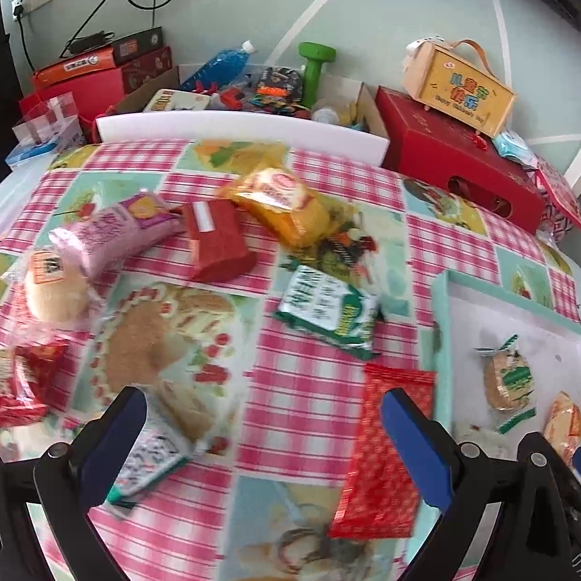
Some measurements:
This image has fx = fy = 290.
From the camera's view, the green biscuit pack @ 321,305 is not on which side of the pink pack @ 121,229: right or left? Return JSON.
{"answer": "left"}
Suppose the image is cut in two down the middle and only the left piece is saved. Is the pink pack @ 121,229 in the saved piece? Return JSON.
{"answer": "yes"}
